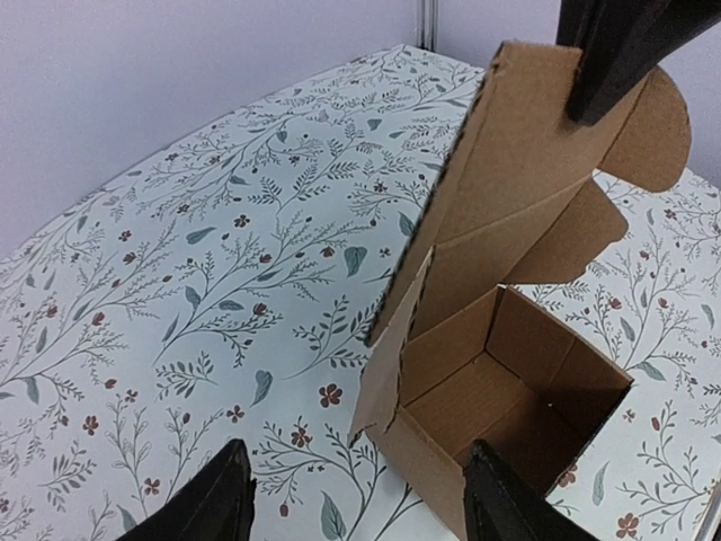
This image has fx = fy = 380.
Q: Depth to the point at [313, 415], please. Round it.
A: About 0.24 m.
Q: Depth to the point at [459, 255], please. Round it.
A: About 0.12 m.
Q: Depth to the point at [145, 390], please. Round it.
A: About 0.26 m.
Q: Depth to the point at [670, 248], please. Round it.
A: About 0.31 m.
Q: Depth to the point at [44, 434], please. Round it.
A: About 0.23 m.
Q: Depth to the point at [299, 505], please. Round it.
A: About 0.20 m.
